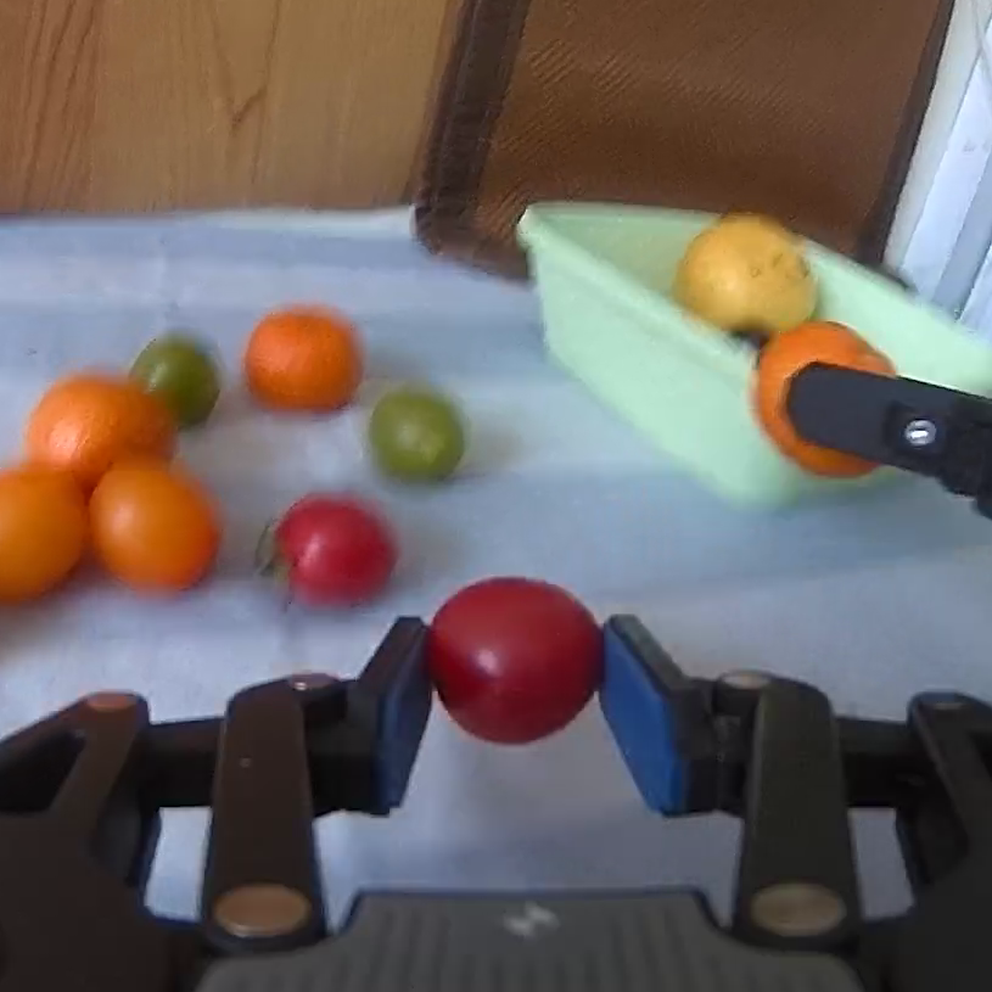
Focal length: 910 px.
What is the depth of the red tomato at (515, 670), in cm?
15.3
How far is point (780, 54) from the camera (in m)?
0.53
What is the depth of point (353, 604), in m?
0.21
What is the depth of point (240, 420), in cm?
27.3
